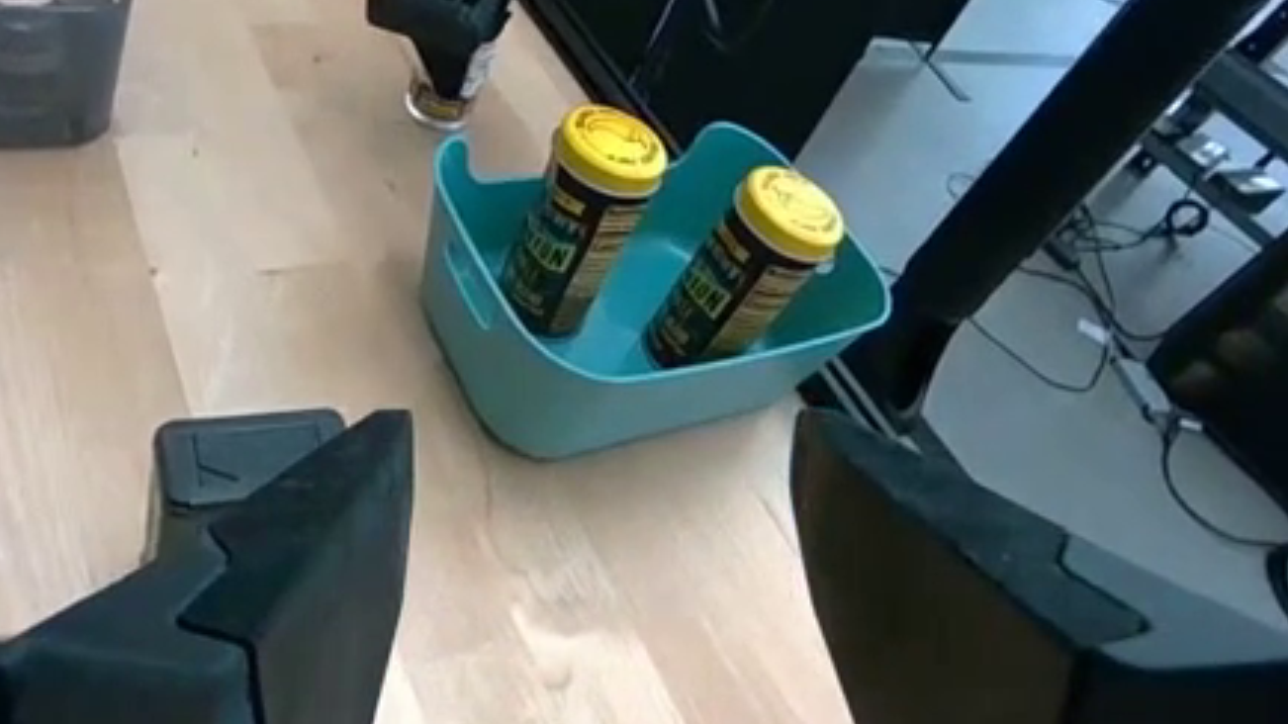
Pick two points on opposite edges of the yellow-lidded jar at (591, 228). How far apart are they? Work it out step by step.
Actual size ≈ 4.2 cm
Endpoints: (540, 200), (623, 247)
Size in pixels = √((623 − 540)² + (247 − 200)²) = 95 px
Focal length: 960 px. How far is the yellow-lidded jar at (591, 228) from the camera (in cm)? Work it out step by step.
Distance = focal length × actual size ÷ size in pixels = 960 × 4.2 ÷ 95 = 42.4 cm
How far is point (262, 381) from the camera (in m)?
0.40
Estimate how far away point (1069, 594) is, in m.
0.06
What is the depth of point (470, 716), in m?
0.34
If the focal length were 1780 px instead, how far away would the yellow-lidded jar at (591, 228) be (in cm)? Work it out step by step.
Distance = focal length × actual size ÷ size in pixels = 1780 × 4.2 ÷ 95 = 78.7 cm
